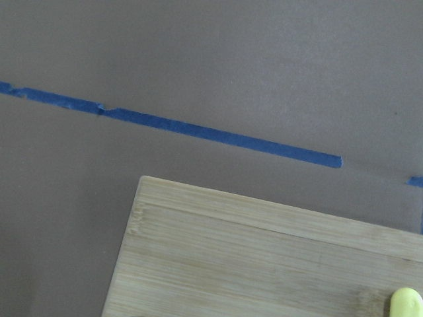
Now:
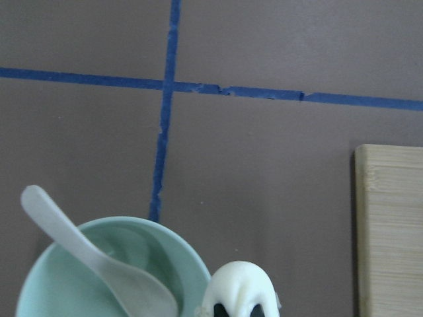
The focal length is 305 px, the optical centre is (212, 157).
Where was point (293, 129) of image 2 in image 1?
[80, 145]
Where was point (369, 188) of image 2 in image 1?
[130, 230]
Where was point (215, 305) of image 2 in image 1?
out of view
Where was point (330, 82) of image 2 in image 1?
[138, 99]
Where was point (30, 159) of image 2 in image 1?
out of view
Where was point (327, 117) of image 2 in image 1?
[122, 139]
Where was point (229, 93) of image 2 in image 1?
[19, 95]
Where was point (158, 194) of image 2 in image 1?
out of view
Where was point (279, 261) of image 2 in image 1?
[14, 299]
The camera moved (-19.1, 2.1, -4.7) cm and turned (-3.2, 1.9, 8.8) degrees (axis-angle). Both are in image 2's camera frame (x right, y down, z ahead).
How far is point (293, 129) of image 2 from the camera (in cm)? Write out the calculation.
Match in image 1: (80, 145)
Lens distortion: small
With the camera's turn undone = (80, 145) rotated by (3.2, -1.9, -8.8) degrees = (66, 149)
Parallax in x = 66 - 293 = -227 px
Pixels from centre = 66 - 212 = -146 px
Depth = (focal length * move right - pixels from centre * move ahead) / parallax = (305 * (-19.1) - (-146) * (-4.7)) / (-227) = (-5825.5 - 686.2) / (-227) = -6511.7 / (-227) = 28.7 cm
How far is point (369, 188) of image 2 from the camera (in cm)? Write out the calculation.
Match in image 1: (130, 230)
Lens distortion: small
With the camera's turn undone = (130, 230) rotated by (3.2, -1.9, -8.8) degrees = (131, 225)
Parallax in x = 131 - 369 = -238 px
Pixels from centre = 131 - 212 = -81 px
Depth = (focal length * move right - pixels from centre * move ahead) / parallax = (305 * (-19.1) - (-81) * (-4.7)) / (-238) = (-5825.5 - 380.7) / (-238) = -6206.2 / (-238) = 26.1 cm
